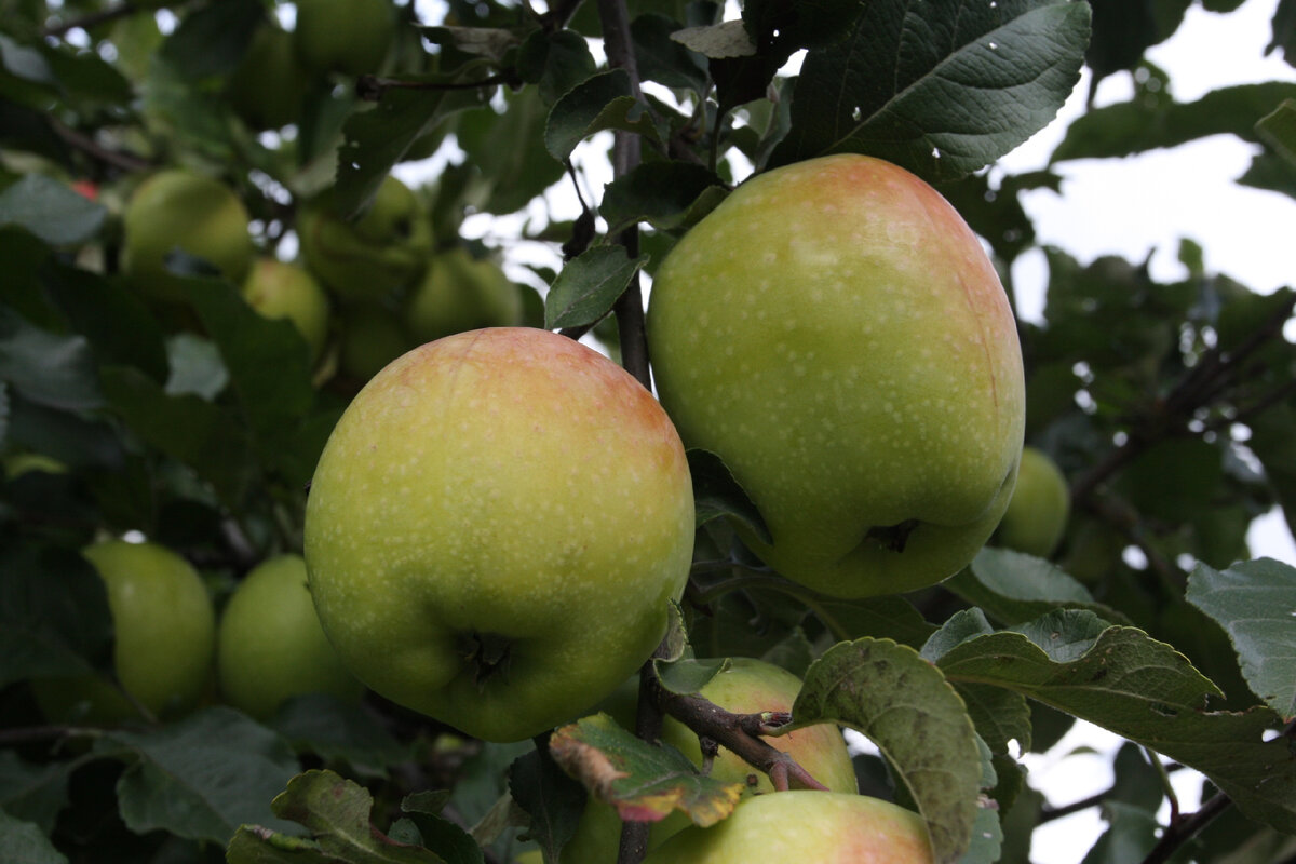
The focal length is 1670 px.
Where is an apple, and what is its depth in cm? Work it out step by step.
Position in the image: (845, 369)
Endpoints: (767, 171), (931, 583)
Span in pixels = √((931 - 767)² + (583 - 171)²) = 443 px
True span ≈ 8.4 cm
Distance = focal length × true span / span in pixels = 1670 × 8.4 / 443 = 31.7 cm
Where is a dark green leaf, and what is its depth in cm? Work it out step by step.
Position in the image: (590, 286)
Endpoints: (544, 323), (646, 255)
Span in pixels = √((646 - 544)² + (323 - 255)²) = 123 px
True span ≈ 2.4 cm
Distance = focal length × true span / span in pixels = 1670 × 2.4 / 123 = 32.6 cm
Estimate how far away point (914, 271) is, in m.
0.313
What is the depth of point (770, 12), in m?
0.340
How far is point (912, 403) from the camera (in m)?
0.307
